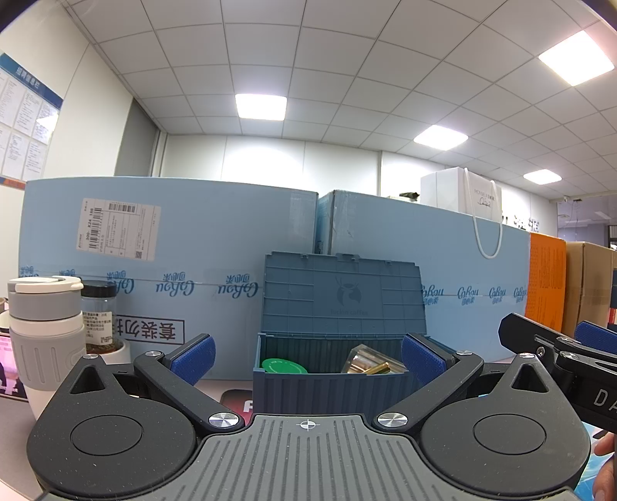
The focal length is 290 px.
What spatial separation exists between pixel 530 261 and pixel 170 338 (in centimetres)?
68.8

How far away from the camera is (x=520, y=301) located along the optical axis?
481mm

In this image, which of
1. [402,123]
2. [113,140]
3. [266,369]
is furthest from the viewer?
[402,123]

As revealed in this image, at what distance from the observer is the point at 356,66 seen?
2.114 meters

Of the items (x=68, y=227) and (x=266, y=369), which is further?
(x=68, y=227)

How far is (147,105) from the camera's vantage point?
2782mm

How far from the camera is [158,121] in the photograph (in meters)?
3.268

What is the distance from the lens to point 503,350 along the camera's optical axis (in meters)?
0.477

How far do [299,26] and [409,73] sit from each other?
108.9 cm

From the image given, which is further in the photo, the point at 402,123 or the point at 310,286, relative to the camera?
the point at 402,123

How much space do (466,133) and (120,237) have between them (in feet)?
12.773

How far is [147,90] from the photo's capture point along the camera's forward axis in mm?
2427

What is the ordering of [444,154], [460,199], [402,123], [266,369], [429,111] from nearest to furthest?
[266,369]
[460,199]
[429,111]
[402,123]
[444,154]

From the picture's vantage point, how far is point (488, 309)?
0.453 m

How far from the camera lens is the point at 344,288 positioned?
341mm

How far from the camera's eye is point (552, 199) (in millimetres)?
4380

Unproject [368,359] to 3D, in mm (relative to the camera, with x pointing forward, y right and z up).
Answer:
(280, 60, -95)

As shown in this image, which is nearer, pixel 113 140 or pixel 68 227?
pixel 68 227

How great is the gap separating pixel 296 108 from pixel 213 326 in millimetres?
3338

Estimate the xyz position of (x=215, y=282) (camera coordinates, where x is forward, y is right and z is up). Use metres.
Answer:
(0.364, -0.123, -0.021)

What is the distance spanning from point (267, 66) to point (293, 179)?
1925mm

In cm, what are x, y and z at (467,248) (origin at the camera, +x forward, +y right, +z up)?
(43.3, 26.5, 3.0)

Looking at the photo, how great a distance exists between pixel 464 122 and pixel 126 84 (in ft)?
12.791
